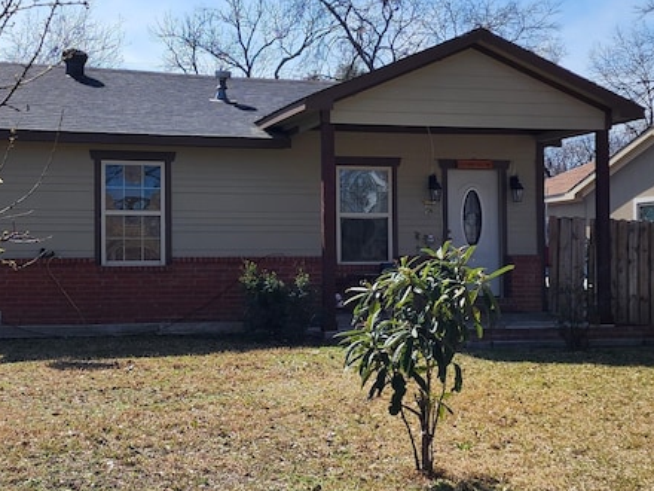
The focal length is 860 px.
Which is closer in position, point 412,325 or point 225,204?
point 412,325

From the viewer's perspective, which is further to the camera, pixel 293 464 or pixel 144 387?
pixel 144 387

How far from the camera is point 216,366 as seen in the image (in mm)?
10047

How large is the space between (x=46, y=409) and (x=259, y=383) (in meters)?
2.23

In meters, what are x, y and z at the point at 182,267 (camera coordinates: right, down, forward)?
(-2.24, 0.33, 13.31)

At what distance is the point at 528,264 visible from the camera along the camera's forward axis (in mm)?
14838

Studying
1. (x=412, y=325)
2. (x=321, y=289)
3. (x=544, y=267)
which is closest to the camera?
(x=412, y=325)

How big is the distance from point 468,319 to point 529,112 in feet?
24.5

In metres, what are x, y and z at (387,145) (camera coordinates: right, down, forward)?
(1.00, -1.67, 14.30)

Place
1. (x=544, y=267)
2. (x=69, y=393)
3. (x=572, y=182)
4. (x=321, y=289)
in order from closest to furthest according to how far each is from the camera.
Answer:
(x=69, y=393), (x=321, y=289), (x=544, y=267), (x=572, y=182)

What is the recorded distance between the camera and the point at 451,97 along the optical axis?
12.3m

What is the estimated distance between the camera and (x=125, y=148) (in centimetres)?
1298

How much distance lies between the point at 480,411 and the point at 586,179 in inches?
655

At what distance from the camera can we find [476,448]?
6.52 m

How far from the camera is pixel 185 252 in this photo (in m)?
13.4

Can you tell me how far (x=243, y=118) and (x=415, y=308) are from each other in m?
9.18

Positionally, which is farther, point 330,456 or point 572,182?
point 572,182

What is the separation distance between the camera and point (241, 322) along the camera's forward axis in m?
13.5

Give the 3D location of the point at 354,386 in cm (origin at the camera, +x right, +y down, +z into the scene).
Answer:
(28, 141, 867)

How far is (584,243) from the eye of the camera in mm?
12570

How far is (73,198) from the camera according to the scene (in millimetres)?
12856

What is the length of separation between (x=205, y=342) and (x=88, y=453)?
19.5 ft

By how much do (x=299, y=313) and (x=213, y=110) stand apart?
4.20 meters
